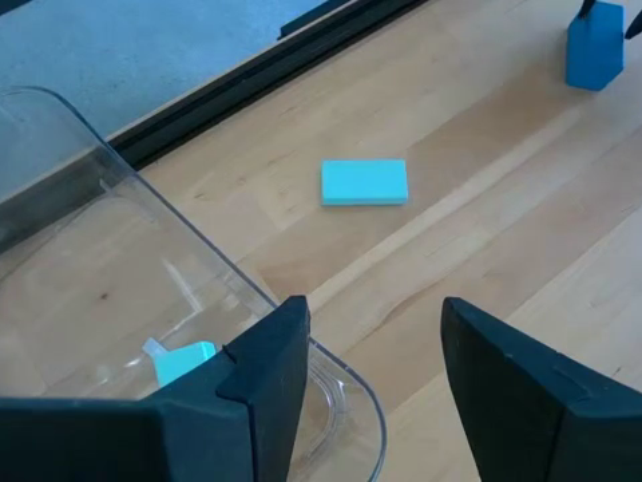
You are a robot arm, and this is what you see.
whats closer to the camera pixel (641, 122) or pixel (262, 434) Pixel (262, 434)
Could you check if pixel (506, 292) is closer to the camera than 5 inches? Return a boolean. False
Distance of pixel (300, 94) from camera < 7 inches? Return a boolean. False
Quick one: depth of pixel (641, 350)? 11 inches
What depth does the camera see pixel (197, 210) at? 12 inches
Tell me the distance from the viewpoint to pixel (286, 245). 12 inches
